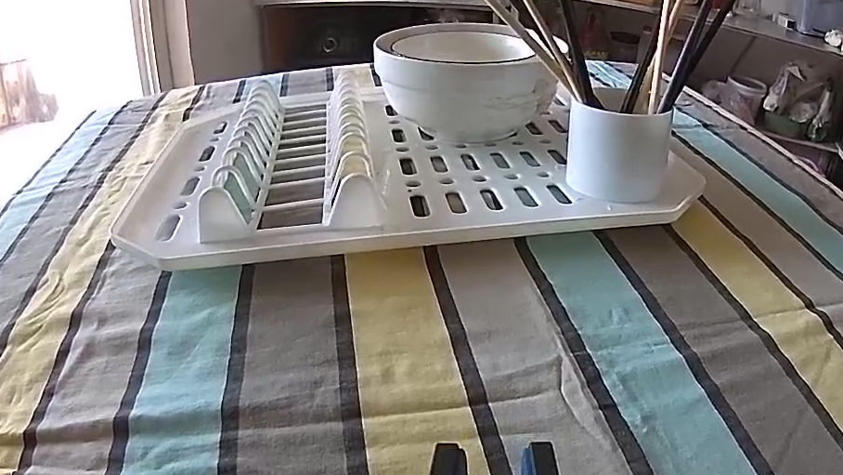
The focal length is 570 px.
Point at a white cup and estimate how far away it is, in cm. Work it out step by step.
Position in the image: (616, 154)
Edge pixels: (568, 142), (669, 149)
Size in the image = √((669 − 568)² + (149 − 142)²) = 101 px
Actual size ≈ 6.5 cm
Distance = focal length × actual size / size in the image = 570 × 6.5 / 101 = 36.7 cm
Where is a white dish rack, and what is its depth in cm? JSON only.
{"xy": [307, 175], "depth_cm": 38.0}
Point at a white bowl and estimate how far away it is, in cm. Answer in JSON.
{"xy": [467, 83], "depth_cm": 37.5}
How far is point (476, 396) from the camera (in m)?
0.24
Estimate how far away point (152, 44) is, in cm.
114.6
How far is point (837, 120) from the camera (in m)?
1.48
